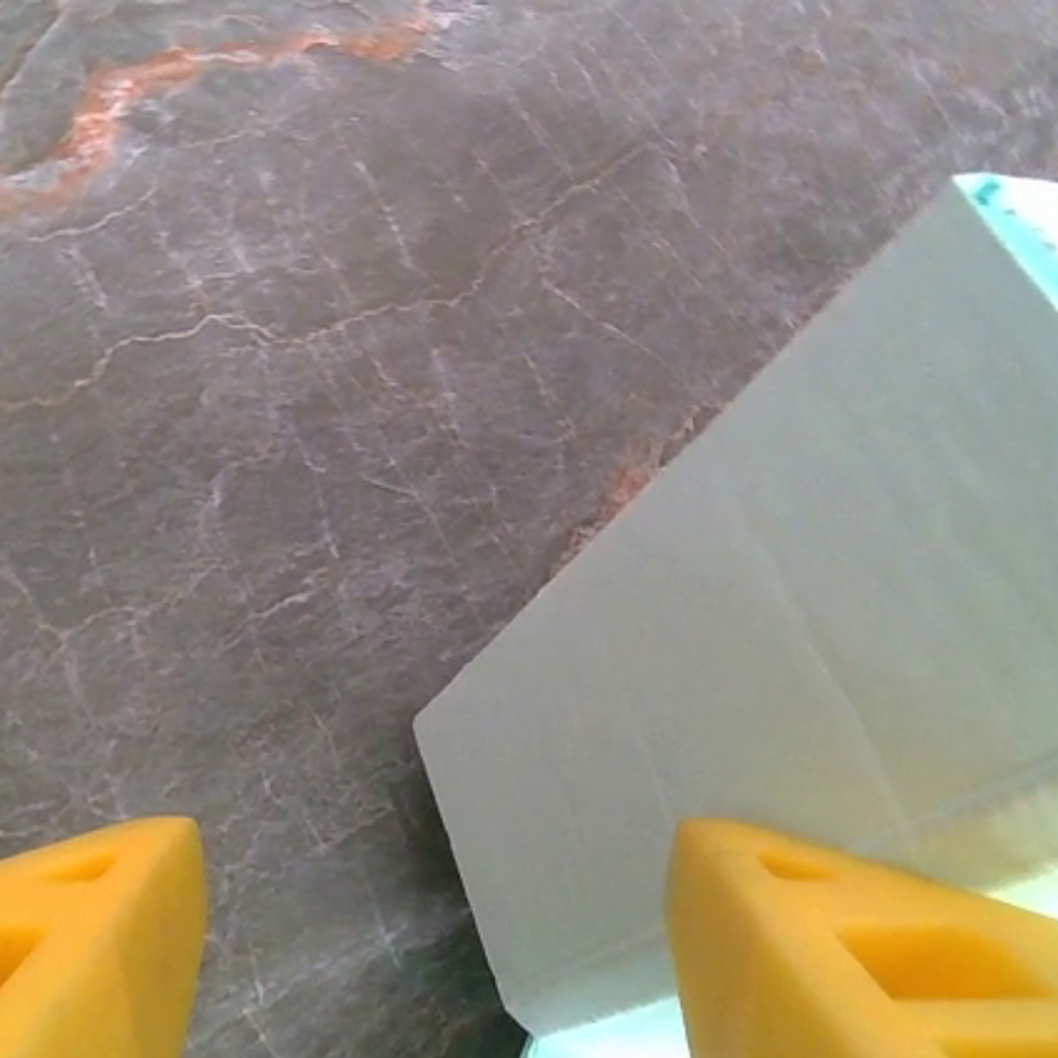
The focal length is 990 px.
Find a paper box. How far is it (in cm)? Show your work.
Position in the image: (911, 621)
Endpoints: (783, 351), (962, 884)
Span in pixels = √((962 − 783)² + (884 − 351)²) = 562 px
Real span ≈ 4.6 cm
Depth = focal length × real span / span in pixels = 990 × 4.6 / 562 = 8.1 cm
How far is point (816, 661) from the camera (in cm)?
8.5
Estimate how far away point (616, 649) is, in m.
0.11
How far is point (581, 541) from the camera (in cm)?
17.8
